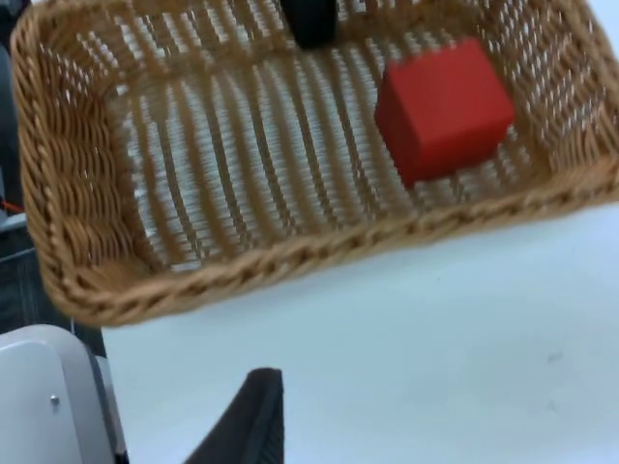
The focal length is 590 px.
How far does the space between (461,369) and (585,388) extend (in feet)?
0.292

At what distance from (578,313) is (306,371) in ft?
0.695

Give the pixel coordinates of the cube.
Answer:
(443, 108)

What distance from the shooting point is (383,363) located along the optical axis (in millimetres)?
431

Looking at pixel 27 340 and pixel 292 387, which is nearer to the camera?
pixel 292 387

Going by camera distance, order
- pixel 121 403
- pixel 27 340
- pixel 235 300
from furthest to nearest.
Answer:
1. pixel 27 340
2. pixel 235 300
3. pixel 121 403

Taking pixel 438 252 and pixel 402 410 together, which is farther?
pixel 438 252

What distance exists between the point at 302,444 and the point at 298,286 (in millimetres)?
115

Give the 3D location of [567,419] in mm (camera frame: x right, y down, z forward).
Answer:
(183, 121, 420)

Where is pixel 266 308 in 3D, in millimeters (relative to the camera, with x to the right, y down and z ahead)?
(-32, 45, 444)

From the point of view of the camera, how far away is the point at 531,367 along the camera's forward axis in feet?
1.422

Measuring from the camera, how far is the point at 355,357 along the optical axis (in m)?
0.432

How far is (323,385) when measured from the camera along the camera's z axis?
1.389ft

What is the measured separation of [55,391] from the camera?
658 millimetres

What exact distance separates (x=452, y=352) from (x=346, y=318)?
0.081 metres

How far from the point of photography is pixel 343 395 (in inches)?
16.57

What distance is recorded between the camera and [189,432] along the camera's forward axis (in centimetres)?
40.8

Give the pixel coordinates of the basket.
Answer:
[242,261]

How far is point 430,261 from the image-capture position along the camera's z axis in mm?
463
